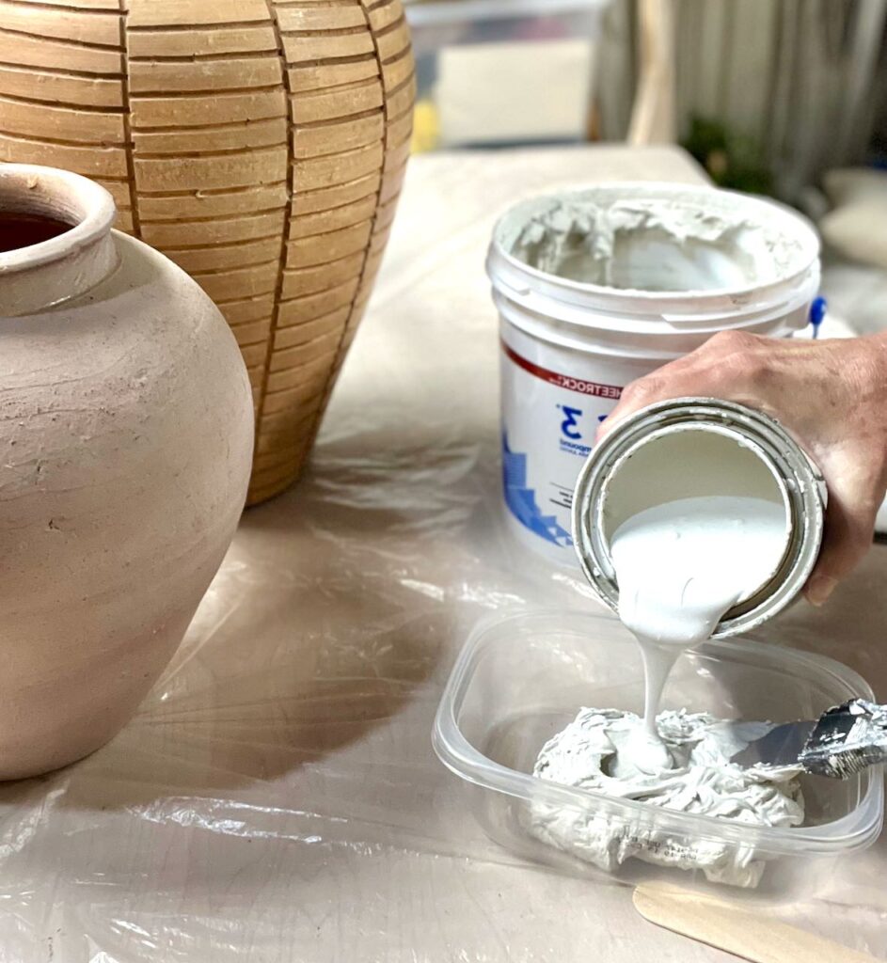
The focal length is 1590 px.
**Along the viewing direction, how far away is the metal paint can rim at column 744, row 433?**
around 60 cm

**what's the real distance the metal paint can rim at column 744, row 433 to the clear plastic tub at column 607, row 672**
around 13 cm

**Work out whether the spot at column 874, row 749 or the clear plastic tub at column 607, row 672 is the more distant one.**
the clear plastic tub at column 607, row 672

**Estimate how far from the lens the spot at column 808, row 476 is.**
around 59 cm

